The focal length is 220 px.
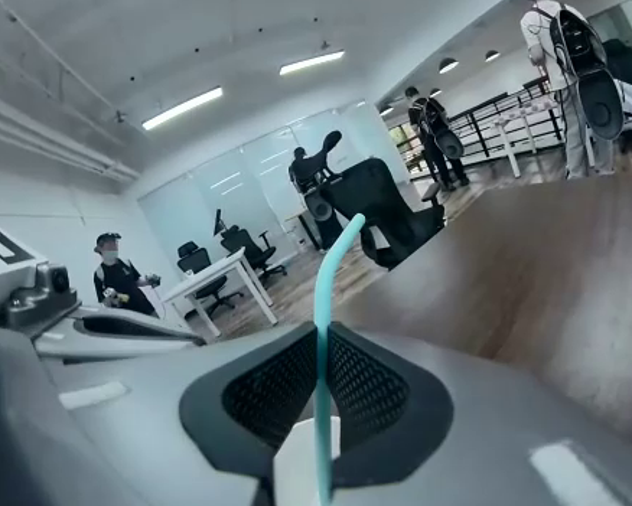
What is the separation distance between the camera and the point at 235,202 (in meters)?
3.76

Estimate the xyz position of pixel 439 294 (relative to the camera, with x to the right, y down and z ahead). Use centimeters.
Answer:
(18.4, 6.8, 30.2)

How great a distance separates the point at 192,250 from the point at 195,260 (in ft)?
0.72

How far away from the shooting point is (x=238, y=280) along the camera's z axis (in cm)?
371.5

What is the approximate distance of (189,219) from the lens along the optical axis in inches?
142.19

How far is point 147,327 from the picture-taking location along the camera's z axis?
5.44 inches

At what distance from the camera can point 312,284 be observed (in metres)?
2.51

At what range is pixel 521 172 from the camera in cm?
189.8

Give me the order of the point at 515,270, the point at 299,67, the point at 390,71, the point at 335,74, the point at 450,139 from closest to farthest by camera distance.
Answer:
the point at 515,270
the point at 450,139
the point at 299,67
the point at 390,71
the point at 335,74

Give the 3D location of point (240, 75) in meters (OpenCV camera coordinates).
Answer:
(-1.424, -3.115, 3.030)

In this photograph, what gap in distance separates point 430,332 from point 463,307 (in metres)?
0.06

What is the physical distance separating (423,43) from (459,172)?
2.19m

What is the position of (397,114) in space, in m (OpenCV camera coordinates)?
(1.995, -3.353, 4.435)

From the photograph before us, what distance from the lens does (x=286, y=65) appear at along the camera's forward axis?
254.8 centimetres

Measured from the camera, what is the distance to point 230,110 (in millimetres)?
3445

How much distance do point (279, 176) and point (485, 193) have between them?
3807mm

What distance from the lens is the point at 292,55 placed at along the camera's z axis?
3034mm

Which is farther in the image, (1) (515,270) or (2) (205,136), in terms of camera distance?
(2) (205,136)

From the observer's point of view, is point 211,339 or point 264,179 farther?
point 264,179

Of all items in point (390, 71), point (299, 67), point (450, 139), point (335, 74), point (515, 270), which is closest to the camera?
point (515, 270)

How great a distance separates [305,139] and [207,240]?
2.67 metres

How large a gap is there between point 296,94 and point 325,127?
0.92m

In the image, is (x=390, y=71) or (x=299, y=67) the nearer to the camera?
(x=299, y=67)
